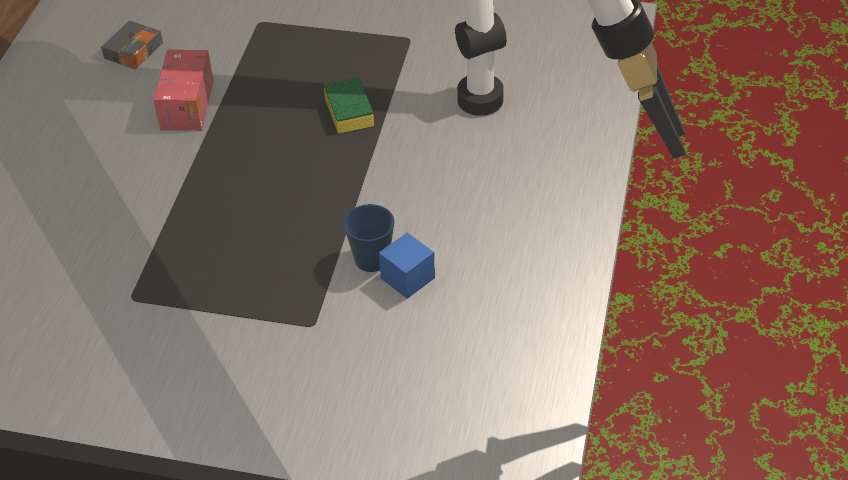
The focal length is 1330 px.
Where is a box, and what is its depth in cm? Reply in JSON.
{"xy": [132, 44], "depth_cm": 234.9}
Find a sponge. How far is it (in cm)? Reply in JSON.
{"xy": [348, 105], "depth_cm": 221.5}
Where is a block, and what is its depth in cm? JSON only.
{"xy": [407, 265], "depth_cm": 193.8}
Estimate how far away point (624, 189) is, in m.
2.114
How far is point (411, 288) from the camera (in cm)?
196.3
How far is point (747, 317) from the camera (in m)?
2.746
